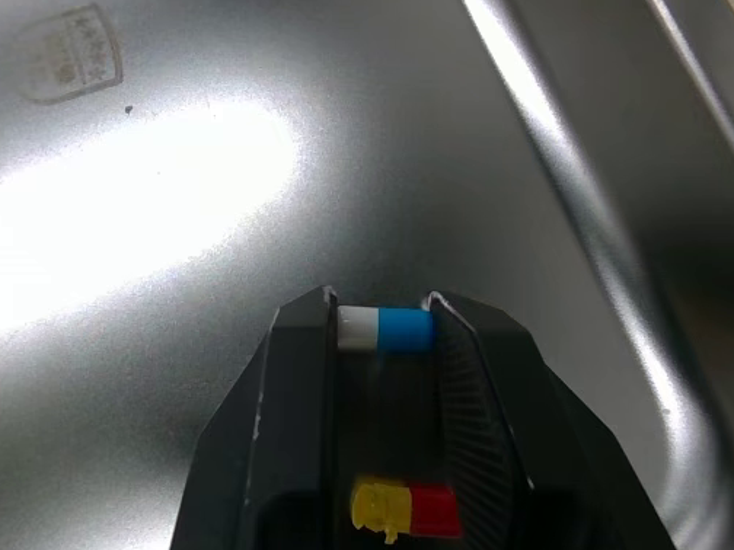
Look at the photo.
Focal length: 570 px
[INFO] further back: pixel (246,120) or the red-yellow capsule at (408,508): pixel (246,120)
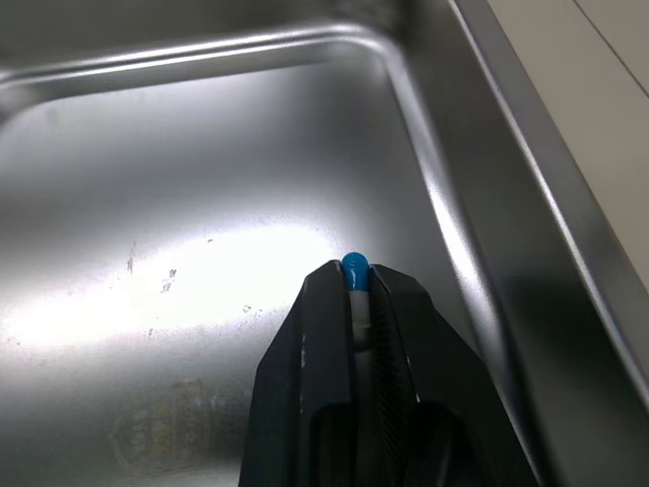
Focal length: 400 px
[INFO] further back: pixel (58,52) or the blue-white capsule at (353,267): pixel (58,52)
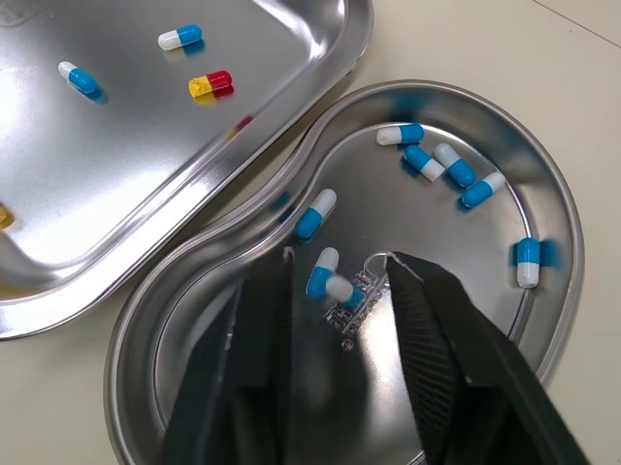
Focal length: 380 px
[INFO] further back: pixel (399,28) or the blue-white capsule at (321,273): pixel (399,28)
